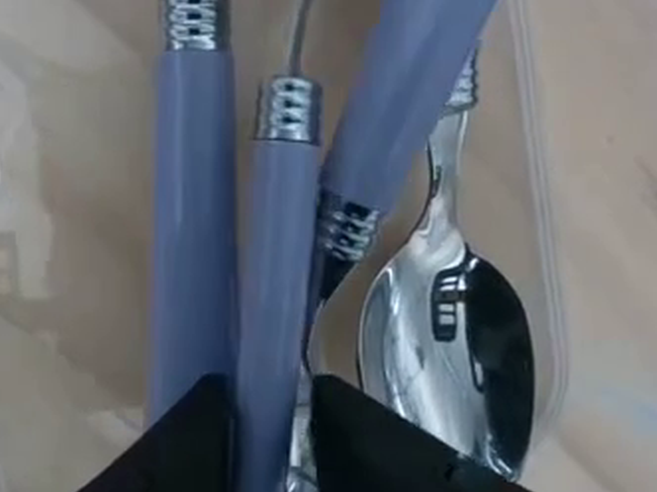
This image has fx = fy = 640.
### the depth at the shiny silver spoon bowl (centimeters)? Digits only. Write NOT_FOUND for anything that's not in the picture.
12.8

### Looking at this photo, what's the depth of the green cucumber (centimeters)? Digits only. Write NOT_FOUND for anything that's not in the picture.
NOT_FOUND

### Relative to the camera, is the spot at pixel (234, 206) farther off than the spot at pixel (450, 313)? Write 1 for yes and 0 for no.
0

